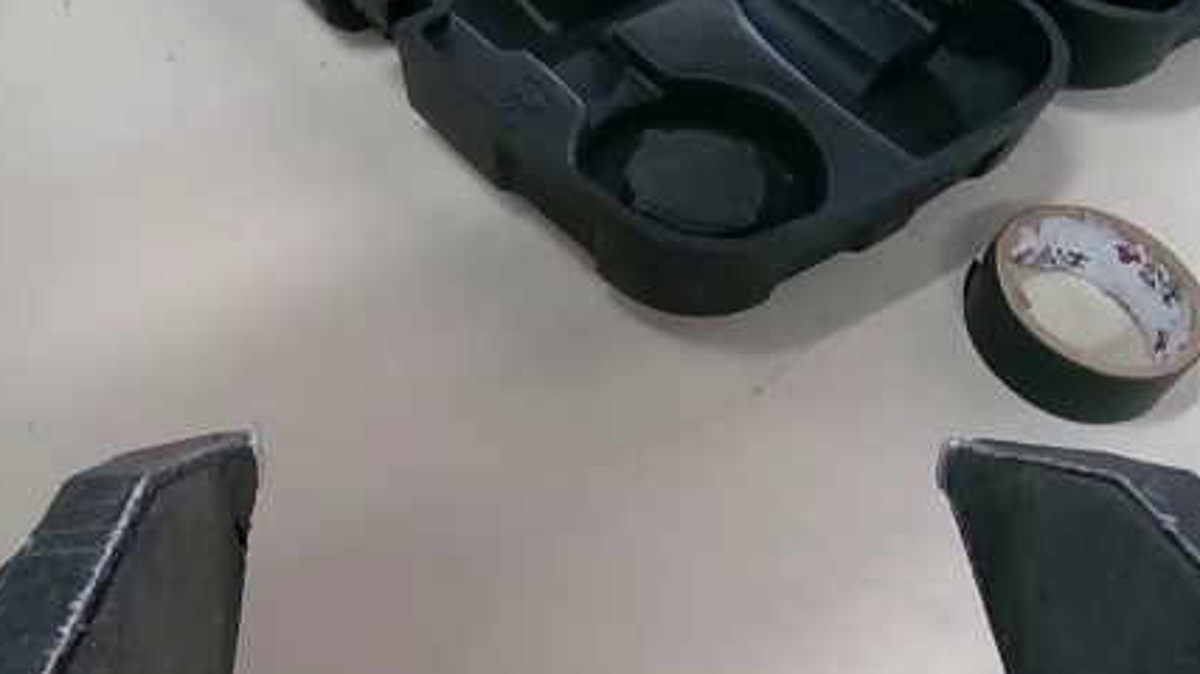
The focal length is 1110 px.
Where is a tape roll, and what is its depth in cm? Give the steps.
Pixel: (1111, 254)
Endpoints: (1001, 231), (1162, 392)
Span in the image = √((1162 - 1001)² + (392 - 231)²) = 228 px
Real span ≈ 4.8 cm
Distance from the camera = focal length · real span / span in the image = 1110 · 4.8 / 228 = 23.4 cm
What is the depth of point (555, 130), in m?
0.251
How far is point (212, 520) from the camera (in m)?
0.090
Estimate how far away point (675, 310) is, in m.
0.240
